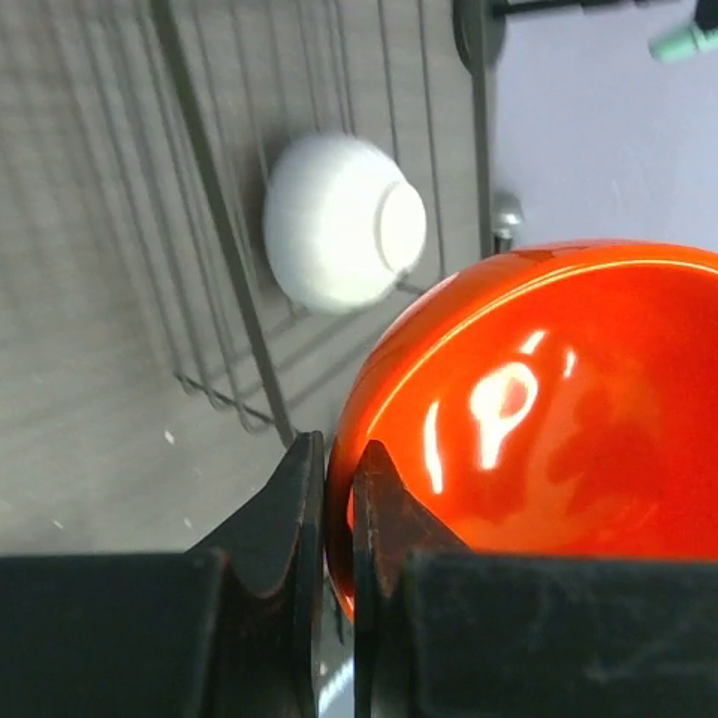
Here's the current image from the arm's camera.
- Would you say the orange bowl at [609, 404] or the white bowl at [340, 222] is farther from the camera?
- The white bowl
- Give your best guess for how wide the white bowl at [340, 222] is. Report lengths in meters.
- About 0.107 m
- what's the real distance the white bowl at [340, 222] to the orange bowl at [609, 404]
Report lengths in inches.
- About 9.7 in
